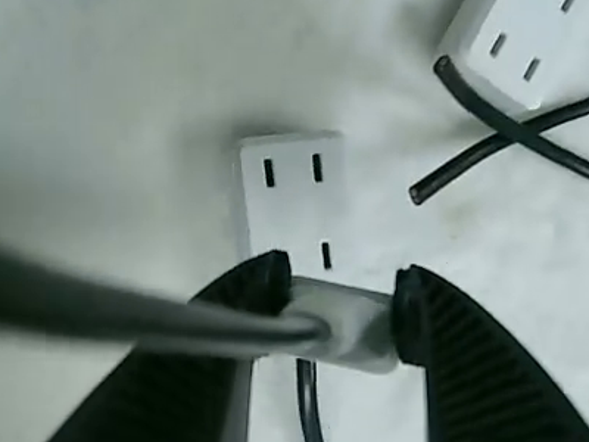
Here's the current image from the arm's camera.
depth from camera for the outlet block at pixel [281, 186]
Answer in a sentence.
That's 186 mm.
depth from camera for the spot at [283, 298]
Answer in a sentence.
That's 131 mm.
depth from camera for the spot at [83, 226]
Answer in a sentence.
That's 178 mm.
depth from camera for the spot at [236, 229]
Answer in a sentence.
That's 186 mm.
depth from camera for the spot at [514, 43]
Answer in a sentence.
That's 178 mm.
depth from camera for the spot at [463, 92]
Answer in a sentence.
That's 178 mm.
